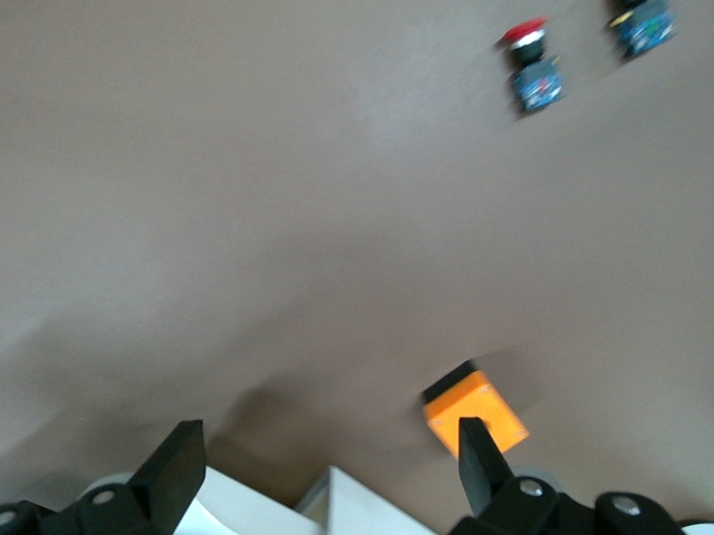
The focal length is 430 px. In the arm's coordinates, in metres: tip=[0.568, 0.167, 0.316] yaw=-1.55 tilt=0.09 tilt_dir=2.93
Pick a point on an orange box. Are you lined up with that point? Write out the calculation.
Orange box: pixel (464, 392)
Spot straight below the gripper: (352, 266)
Gap right in the image ≈ 0.115 m
Gap up in the image ≈ -0.124 m
Image right, in the arm's axes = (cos(yaw), sin(yaw)) = (cos(-1.55), sin(-1.55)) = (0.021, -1.000)
Image up, in the arm's axes = (-sin(yaw), cos(yaw)) = (1.000, 0.021)
Move = gap right × image right + gap up × image up = 0.115 × (0.021, -1.000) + (-0.124) × (1.000, 0.021) = (-0.122, -0.118) m
Goal = tip + move = (0.568, 0.167) + (-0.122, -0.118) = (0.446, 0.049) m
Distance to move = √((-0.122)² + (-0.118)²) = 0.170 m
Lined up (within 0.02 m)? 0.170 ≥ 0.02, so no
